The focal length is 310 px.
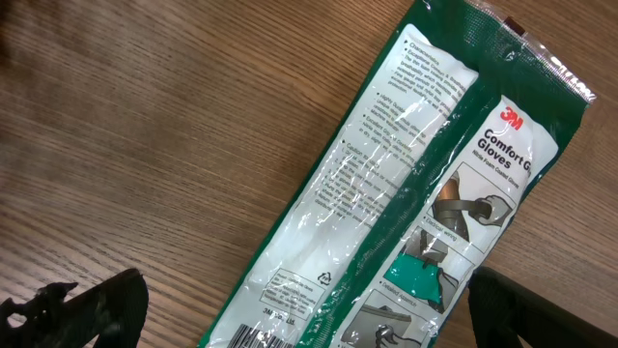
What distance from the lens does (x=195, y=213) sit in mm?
184

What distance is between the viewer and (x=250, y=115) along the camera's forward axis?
0.603ft

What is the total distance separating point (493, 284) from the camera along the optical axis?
8.2cm

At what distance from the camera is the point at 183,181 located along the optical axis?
0.182 meters

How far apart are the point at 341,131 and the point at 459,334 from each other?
165 mm

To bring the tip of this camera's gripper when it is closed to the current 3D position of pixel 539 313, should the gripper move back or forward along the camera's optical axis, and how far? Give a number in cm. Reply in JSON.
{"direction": "back", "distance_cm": 2.6}

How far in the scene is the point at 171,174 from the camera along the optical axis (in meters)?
0.180

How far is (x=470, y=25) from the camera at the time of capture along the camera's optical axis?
192 mm

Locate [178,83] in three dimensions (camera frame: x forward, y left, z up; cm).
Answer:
(17.7, 7.5, 5.2)

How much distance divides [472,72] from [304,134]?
10.8 centimetres

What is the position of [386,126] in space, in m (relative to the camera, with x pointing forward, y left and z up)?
(0.183, -0.044, 0.028)

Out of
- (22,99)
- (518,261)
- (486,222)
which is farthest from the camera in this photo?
(518,261)

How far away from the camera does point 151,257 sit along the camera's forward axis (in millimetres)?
183

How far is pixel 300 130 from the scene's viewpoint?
18.9 cm

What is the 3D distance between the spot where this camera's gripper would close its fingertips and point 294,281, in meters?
0.092

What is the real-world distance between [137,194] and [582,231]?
30.1cm

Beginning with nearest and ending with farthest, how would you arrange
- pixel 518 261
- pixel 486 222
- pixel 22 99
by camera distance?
pixel 22 99, pixel 486 222, pixel 518 261

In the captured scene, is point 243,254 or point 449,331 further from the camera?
point 449,331

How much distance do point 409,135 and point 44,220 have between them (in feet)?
0.698

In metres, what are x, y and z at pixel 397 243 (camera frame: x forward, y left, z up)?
(0.192, -0.053, -0.042)

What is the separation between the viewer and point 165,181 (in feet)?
0.591

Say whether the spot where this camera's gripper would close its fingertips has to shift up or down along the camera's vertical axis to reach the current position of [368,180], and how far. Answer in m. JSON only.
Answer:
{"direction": "up", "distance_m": 0.031}

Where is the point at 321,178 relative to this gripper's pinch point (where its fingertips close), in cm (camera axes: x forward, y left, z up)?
(8.5, -0.7, 3.2)

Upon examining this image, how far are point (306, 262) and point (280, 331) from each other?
43mm

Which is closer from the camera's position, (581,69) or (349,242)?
(349,242)

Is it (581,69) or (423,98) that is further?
(581,69)

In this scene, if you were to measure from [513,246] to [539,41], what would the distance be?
140 mm
